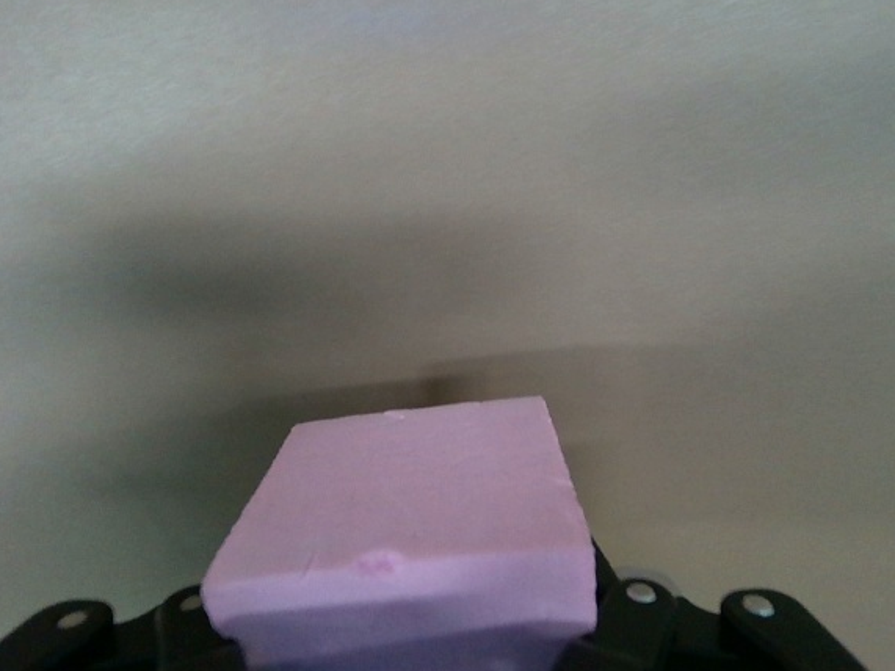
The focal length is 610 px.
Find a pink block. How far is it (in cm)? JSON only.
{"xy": [405, 543], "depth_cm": 9.4}
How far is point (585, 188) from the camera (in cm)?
17.7
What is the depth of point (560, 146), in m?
0.173
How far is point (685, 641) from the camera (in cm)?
10.3
